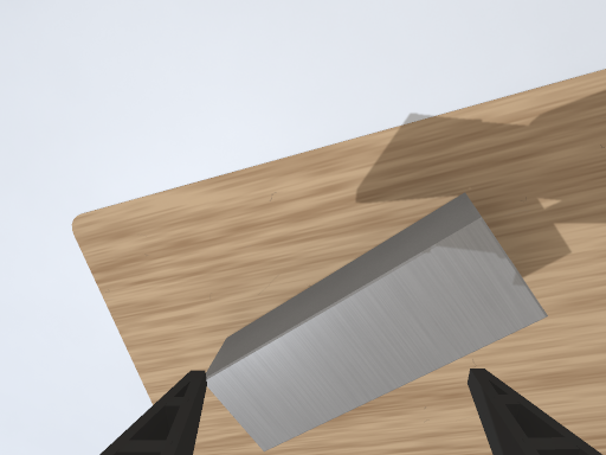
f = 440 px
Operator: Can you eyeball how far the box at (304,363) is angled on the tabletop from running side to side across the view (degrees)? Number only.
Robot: 37
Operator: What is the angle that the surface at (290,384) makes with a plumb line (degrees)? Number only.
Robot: 90
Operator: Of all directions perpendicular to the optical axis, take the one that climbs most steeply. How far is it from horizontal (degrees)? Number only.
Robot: 22
